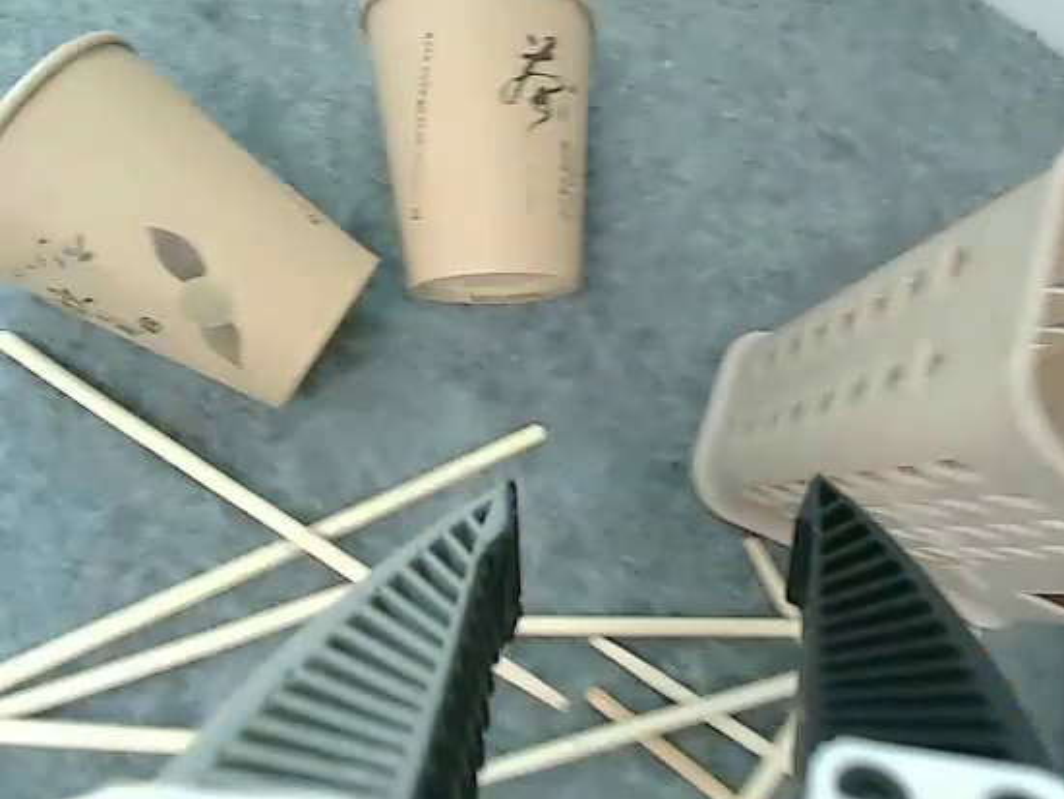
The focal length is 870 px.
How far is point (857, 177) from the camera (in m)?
0.347
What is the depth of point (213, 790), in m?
0.079
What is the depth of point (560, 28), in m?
0.269
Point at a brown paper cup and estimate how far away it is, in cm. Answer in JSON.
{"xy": [144, 225], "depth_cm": 21.5}
